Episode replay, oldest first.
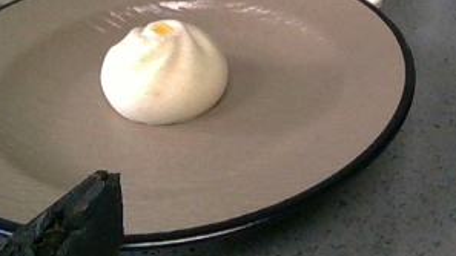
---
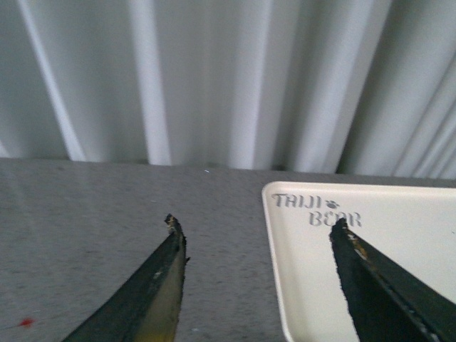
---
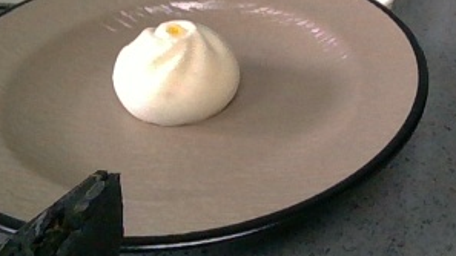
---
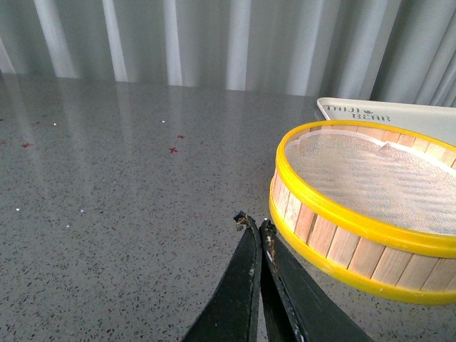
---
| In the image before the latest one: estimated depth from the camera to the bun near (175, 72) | 0.268 m. |
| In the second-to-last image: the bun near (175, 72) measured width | 0.056 m. |
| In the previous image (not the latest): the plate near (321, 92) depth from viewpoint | 0.300 m. |
